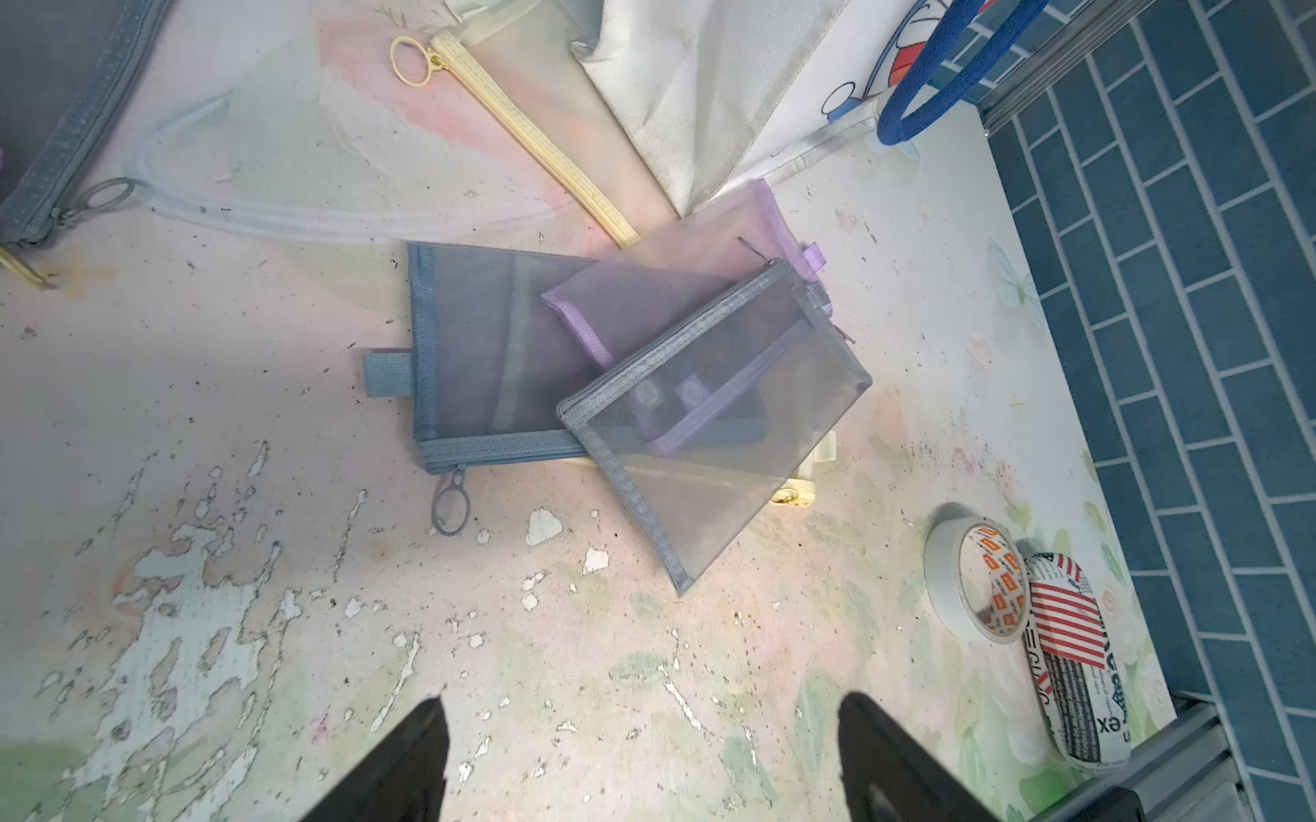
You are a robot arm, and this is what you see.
Would turning the camera right swing it toward or away from the tape roll? toward
If I push the tape roll from its left side, will it move away from the centre or toward the centre of the photo? away from the centre
